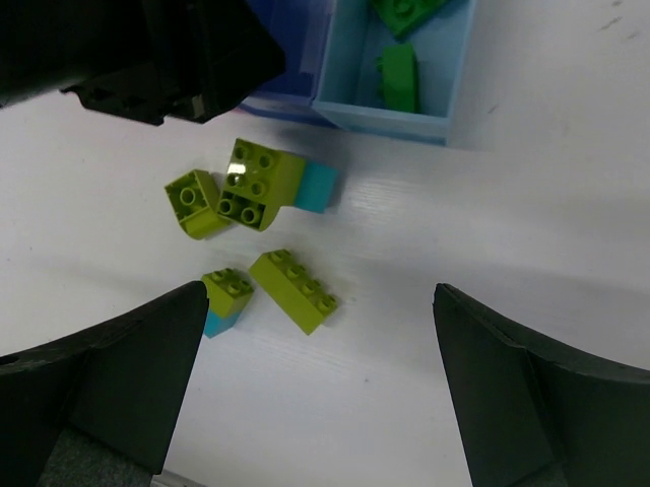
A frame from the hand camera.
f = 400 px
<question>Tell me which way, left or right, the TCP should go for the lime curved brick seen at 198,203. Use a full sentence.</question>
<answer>In the photo, the lime curved brick seen at 198,203 is found to the left of the gripper.</answer>
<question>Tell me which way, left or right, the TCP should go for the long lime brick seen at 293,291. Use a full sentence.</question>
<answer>In the photo, the long lime brick seen at 293,291 is found to the left of the gripper.</answer>
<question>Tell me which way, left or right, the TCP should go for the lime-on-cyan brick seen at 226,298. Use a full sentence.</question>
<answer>In the photo, the lime-on-cyan brick seen at 226,298 is found to the left of the gripper.</answer>
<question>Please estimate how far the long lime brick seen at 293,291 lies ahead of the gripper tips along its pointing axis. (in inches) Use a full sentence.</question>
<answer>The remaining forward travel before the fingers are even with the long lime brick seen at 293,291 is 2.7 inches.</answer>
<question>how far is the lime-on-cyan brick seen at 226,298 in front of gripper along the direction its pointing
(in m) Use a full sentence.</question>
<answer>Measured along the approach axis, the fingertips are short of the lime-on-cyan brick seen at 226,298 by 0.073 meters.</answer>
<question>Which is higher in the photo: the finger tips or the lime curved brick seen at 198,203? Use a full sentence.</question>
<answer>The lime curved brick seen at 198,203 is higher in the photo.</answer>
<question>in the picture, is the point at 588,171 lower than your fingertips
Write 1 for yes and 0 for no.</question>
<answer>0.</answer>
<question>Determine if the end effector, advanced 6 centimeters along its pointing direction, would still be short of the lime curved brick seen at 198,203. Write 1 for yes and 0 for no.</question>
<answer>1</answer>
